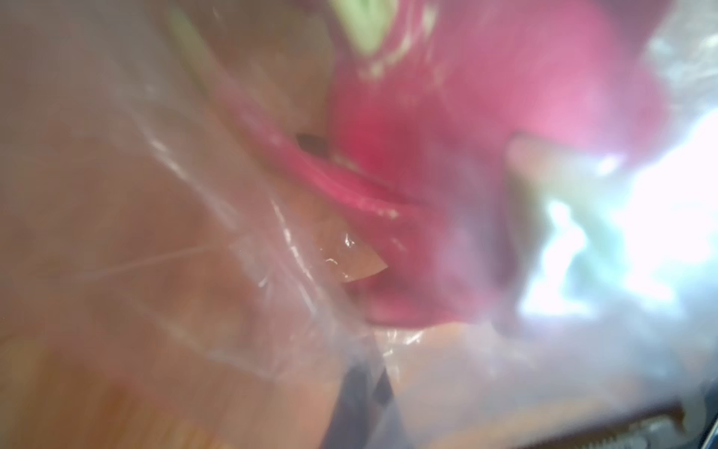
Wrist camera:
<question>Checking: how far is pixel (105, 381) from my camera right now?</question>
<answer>I'd say 15.4 centimetres.</answer>
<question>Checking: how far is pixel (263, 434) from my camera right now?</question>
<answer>I'd say 15.5 centimetres.</answer>
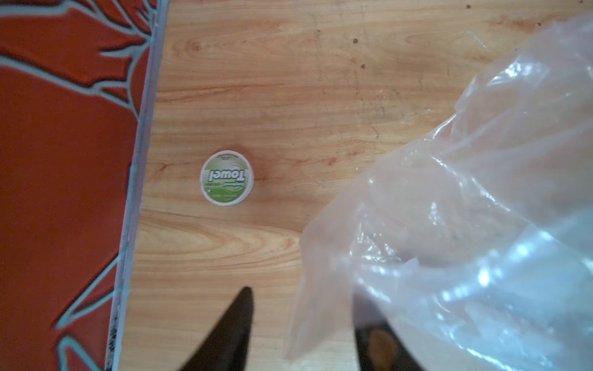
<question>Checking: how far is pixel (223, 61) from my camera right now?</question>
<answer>I'd say 21.6 centimetres.</answer>
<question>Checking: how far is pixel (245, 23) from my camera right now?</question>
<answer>I'd say 22.3 centimetres.</answer>
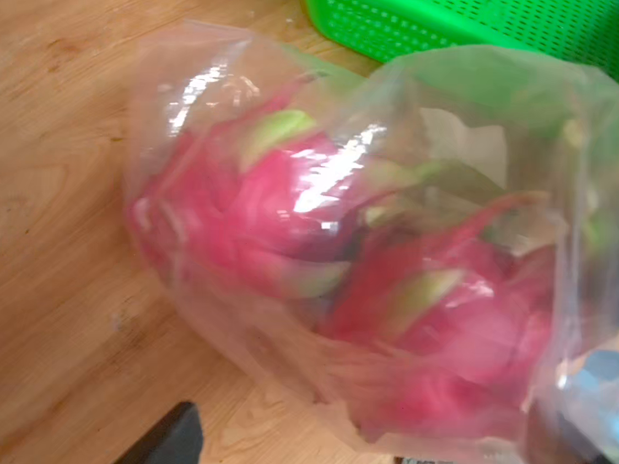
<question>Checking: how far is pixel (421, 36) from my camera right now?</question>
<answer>I'd say 24.3 centimetres.</answer>
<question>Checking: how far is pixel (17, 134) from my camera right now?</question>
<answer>I'd say 29.3 centimetres.</answer>
